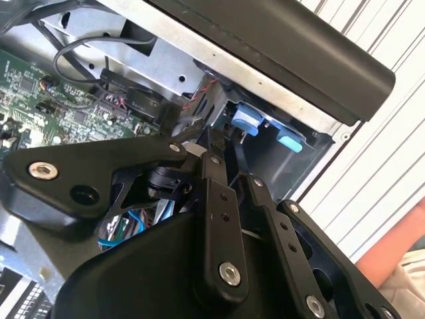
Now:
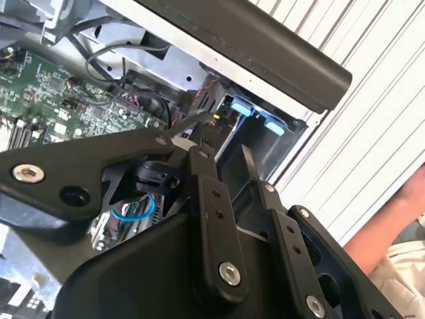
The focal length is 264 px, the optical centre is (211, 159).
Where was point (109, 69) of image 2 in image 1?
[91, 67]
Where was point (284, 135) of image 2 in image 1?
[302, 151]
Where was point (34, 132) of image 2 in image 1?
[4, 141]
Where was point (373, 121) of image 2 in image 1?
[395, 124]
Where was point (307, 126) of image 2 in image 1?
[333, 141]
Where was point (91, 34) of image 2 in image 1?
[58, 24]
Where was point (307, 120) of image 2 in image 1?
[334, 134]
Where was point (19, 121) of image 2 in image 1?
out of view
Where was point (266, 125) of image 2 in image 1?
[279, 139]
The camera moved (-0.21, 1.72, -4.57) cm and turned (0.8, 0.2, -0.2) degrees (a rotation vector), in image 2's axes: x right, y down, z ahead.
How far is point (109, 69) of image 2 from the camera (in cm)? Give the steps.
In image 1: (91, 67)
Lens distortion: small
Without the rotation = (91, 67) rotated by (-0.8, -0.2, 0.2) degrees = (91, 71)
Parallax in x = 91 - 109 = -18 px
Pixels from centre = 91 - 211 = -120 px
Depth = (focal length * move right - pixels from centre * move ahead) / parallax = (264 * (-0.21) - (-120) * (-4.57)) / (-18) = (-55.44 - 548.4) / (-18) = -603.84 / (-18) = 33.5 cm
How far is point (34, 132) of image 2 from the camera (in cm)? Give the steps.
In image 1: (4, 141)
Lens distortion: small
Without the rotation = (4, 141) rotated by (-0.8, -0.2, 0.2) degrees = (3, 144)
Parallax in x = 3 - 34 = -31 px
Pixels from centre = 3 - 211 = -208 px
Depth = (focal length * move right - pixels from centre * move ahead) / parallax = (264 * (-0.21) - (-208) * (-4.57)) / (-31) = (-55.44 - 950.56) / (-31) = -1006 / (-31) = 32.5 cm
